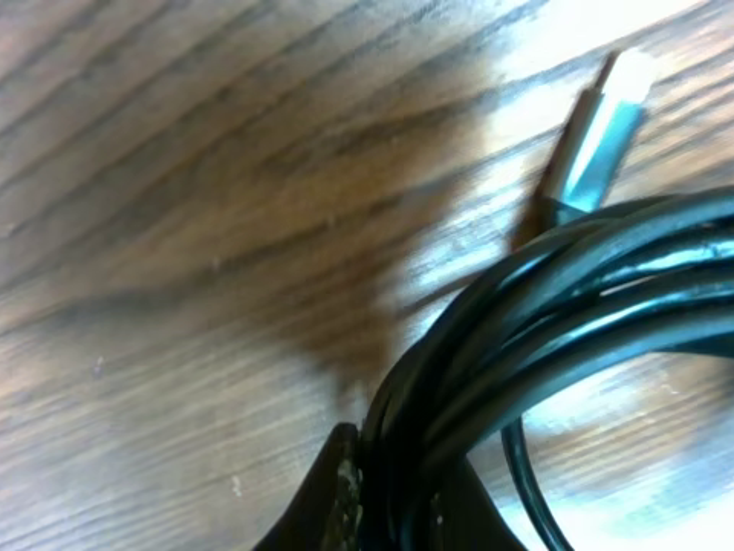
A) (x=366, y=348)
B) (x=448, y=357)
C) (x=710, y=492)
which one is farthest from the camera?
(x=710, y=492)

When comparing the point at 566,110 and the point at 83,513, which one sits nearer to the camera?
the point at 566,110

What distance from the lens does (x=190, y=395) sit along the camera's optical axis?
111mm

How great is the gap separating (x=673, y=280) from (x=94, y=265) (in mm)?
102

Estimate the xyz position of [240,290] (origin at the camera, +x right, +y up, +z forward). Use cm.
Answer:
(-2.5, -0.3, 10.1)

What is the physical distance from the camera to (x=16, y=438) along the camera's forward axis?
0.376ft

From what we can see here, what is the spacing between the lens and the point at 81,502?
123 millimetres

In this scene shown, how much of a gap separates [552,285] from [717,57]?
0.056 metres

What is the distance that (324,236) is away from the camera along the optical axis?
97 mm

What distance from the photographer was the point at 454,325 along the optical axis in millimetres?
81

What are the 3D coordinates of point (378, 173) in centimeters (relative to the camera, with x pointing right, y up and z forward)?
(0.2, 1.9, 9.2)

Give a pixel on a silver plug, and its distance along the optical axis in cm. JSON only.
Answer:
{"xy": [597, 138], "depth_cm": 8.8}

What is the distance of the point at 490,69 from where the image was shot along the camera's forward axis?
0.280ft

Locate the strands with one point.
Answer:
(649, 291)

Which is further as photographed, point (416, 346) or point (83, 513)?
point (83, 513)

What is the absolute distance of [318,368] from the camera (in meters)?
0.109

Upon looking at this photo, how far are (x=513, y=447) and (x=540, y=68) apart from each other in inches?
3.20

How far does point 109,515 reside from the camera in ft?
0.410

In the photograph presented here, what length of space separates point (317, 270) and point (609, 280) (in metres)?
0.054
